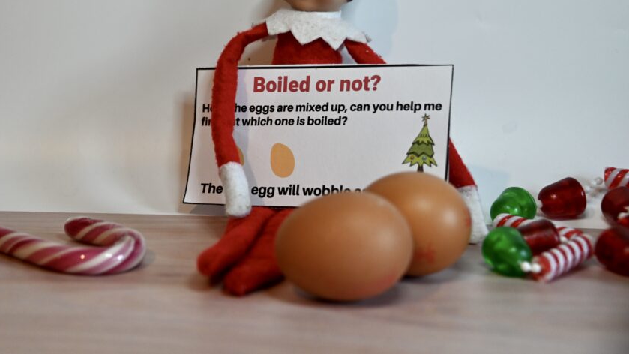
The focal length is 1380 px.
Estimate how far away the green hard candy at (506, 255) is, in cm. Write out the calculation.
Edges: (481, 252), (531, 252)
Physical span ≈ 2.2 cm
Span in pixels = 531 - 481 = 50 px
Distance = focal length × physical span / span in pixels = 1380 × 2.2 / 50 = 60.7 cm
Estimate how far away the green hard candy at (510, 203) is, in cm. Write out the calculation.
Edges: (490, 207), (537, 207)
Physical span ≈ 2.4 cm
Span in pixels = 537 - 490 = 47 px
Distance = focal length × physical span / span in pixels = 1380 × 2.4 / 47 = 70.5 cm
